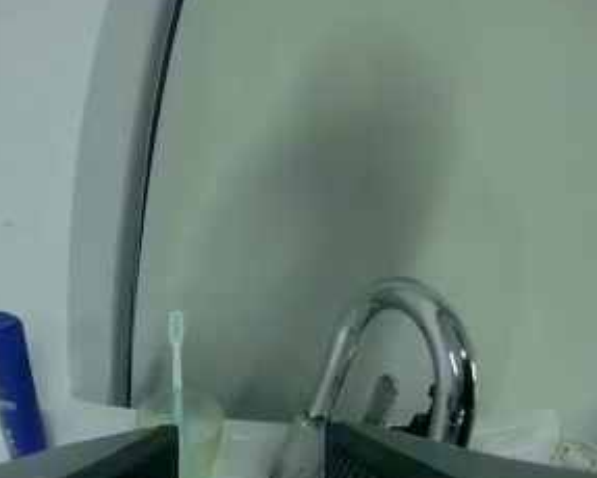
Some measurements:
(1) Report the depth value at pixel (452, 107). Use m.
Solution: 0.490 m
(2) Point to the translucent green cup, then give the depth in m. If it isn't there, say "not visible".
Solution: (198, 449), 0.221 m
